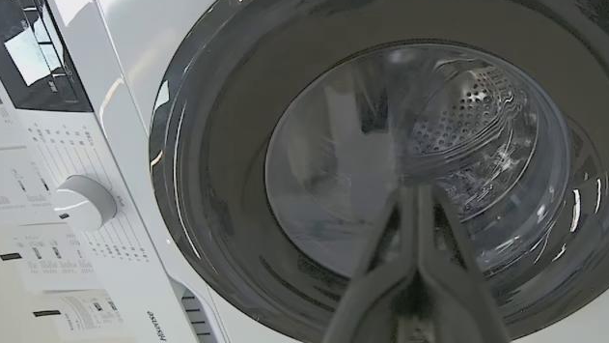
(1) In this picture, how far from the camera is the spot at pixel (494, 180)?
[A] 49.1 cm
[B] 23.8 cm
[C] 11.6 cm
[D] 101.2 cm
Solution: [A] 49.1 cm
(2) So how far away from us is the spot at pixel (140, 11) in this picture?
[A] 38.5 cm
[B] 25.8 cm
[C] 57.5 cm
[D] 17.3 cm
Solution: [A] 38.5 cm
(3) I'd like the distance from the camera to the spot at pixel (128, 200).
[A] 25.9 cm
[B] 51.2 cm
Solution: [B] 51.2 cm
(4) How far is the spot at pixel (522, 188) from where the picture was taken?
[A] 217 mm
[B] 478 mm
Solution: [B] 478 mm
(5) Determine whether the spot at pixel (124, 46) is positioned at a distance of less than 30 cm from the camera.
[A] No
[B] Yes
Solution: [A] No
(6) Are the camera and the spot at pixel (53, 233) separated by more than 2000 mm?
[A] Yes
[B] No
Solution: [B] No
